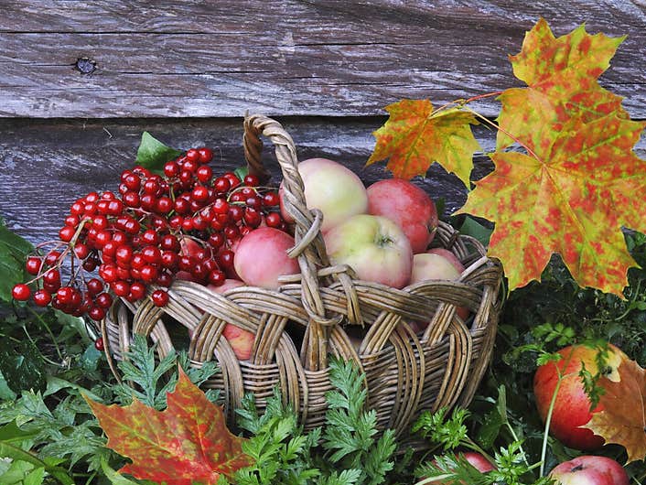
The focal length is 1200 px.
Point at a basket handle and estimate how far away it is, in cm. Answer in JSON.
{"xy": [293, 206], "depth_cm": 86.2}
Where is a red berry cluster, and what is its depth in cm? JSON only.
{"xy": [148, 238], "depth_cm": 91.1}
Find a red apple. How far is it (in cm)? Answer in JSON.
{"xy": [574, 393], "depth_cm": 98.4}
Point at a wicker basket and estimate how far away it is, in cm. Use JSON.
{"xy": [328, 321], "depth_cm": 88.0}
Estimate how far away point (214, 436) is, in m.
0.863
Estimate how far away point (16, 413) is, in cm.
91.5
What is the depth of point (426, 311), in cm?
92.5
